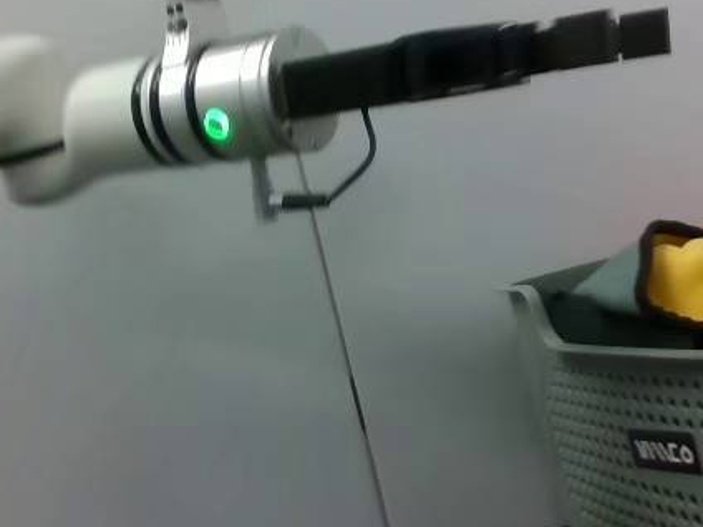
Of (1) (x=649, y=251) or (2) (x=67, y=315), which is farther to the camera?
(2) (x=67, y=315)

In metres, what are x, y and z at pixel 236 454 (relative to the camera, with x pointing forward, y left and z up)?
(0.711, 0.082, -0.137)

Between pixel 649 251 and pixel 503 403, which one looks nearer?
pixel 649 251

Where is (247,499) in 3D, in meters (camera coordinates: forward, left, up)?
(0.712, 0.074, -0.169)

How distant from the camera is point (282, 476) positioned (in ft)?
2.353

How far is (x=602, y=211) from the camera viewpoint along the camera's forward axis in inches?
30.28

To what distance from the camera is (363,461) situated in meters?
0.730

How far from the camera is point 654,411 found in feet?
1.747

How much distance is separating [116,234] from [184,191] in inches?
2.20

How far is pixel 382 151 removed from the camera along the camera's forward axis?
28.83 inches

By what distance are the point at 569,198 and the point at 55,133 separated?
1.363ft

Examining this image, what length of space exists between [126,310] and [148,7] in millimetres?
210

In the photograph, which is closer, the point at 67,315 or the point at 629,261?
the point at 629,261

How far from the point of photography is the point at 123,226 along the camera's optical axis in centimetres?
69.4

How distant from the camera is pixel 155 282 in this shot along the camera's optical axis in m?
0.698

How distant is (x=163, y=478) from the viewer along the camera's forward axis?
2.299 feet

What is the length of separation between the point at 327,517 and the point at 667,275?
0.297 metres

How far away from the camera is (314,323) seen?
722 millimetres

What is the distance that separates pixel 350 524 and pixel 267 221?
229mm

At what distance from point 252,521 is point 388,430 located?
118 mm

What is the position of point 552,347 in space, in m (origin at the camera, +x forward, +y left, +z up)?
(0.599, -0.119, -0.050)
